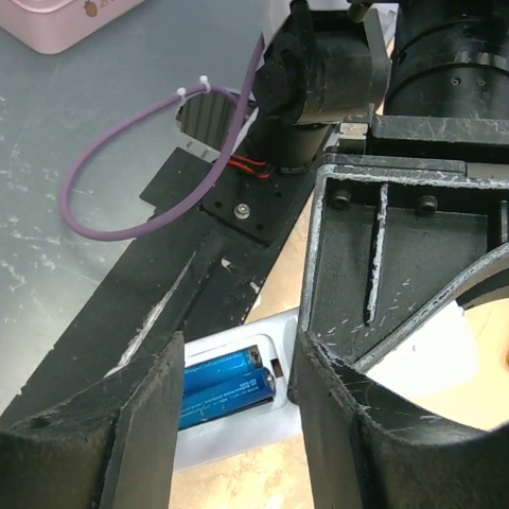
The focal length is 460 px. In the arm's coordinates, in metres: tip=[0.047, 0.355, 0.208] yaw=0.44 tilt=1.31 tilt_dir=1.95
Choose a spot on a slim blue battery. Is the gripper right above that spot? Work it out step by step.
Slim blue battery: at (239, 392)
Going straight down, the gripper lands at: (229, 360)
Gap right in the image ≈ 0.003 m
Gap up in the image ≈ -0.012 m
Image right, in the arm's axes = (cos(yaw), sin(yaw)) = (cos(0.44), sin(0.44)) = (0.905, 0.426)
Image up, in the arm's axes = (-sin(yaw), cos(yaw)) = (-0.426, 0.905)
Move = gap right × image right + gap up × image up = 0.003 × (0.905, 0.426) + (-0.012) × (-0.426, 0.905) = (0.008, -0.010) m
Target = tip + move = (0.047, 0.355) + (0.008, -0.010) = (0.055, 0.345) m
Length of the move = √(0.008² + (-0.010)²) = 0.013 m
Lined up (within 0.02 m)? 0.013 < 0.02, so yes
